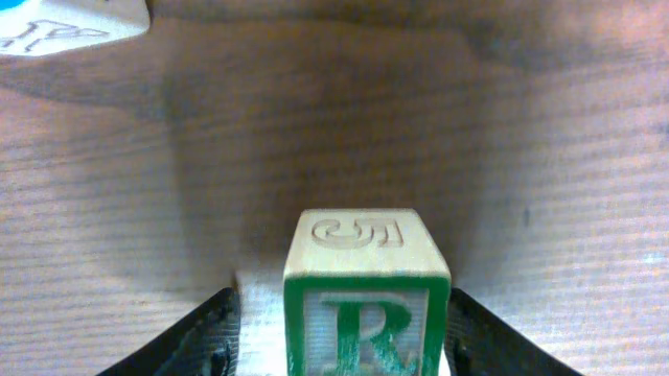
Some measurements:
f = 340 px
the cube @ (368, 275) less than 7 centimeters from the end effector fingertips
yes
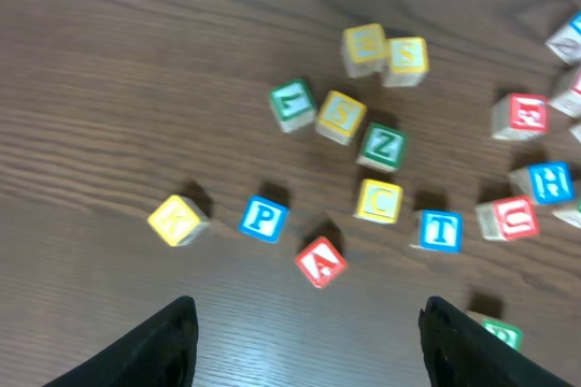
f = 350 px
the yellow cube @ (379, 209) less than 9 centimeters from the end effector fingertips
no
